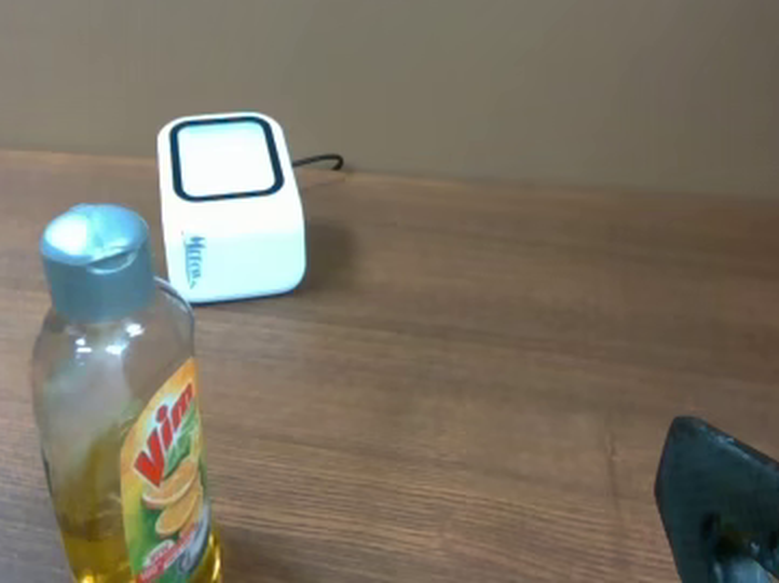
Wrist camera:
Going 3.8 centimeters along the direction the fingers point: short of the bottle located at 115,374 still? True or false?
true

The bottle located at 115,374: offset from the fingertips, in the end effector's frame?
0.062 meters left / 0.064 meters down / 0.094 meters forward

